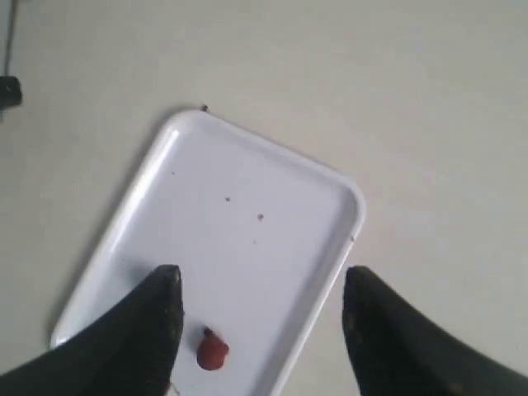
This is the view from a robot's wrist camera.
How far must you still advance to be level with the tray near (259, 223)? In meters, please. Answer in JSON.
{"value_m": 0.207}
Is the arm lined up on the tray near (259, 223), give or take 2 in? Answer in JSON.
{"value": false}
